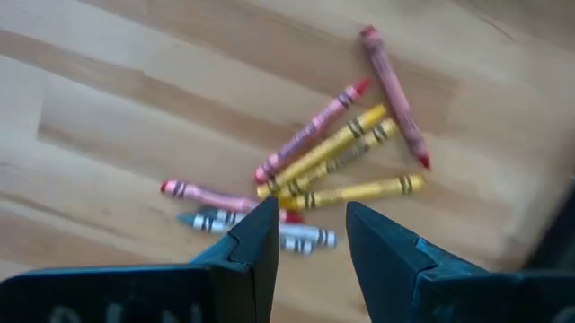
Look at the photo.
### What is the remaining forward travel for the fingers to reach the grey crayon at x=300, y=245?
Around 67 millimeters to go.

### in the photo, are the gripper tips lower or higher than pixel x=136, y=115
In the photo, the gripper tips appear lower than pixel x=136, y=115.

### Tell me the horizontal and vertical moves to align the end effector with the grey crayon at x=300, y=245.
Go 5 millimeters to the left and 64 millimeters down.

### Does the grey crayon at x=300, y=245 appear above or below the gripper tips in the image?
The grey crayon at x=300, y=245 appears below the gripper tips in the image.

